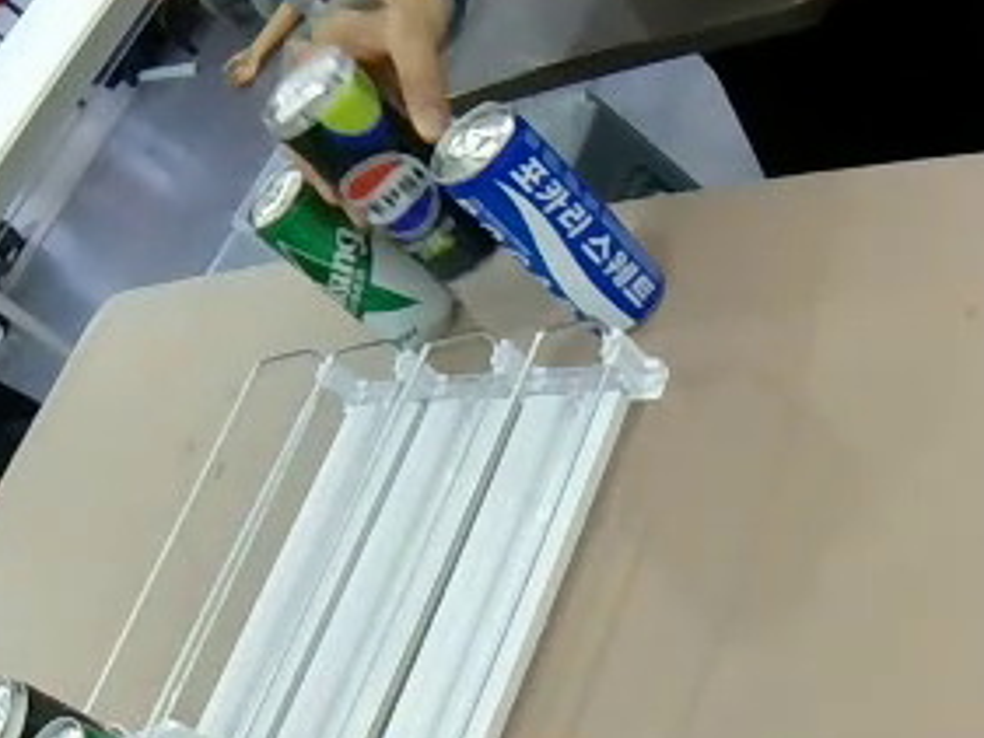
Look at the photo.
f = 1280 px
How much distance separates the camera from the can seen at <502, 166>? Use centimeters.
57.9cm from the camera.
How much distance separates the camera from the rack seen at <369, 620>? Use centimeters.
66.5cm from the camera.
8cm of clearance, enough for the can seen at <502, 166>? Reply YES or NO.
YES
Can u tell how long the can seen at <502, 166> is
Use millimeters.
I'd say 138mm.
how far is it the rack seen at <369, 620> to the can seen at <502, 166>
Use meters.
I get 0.242m.
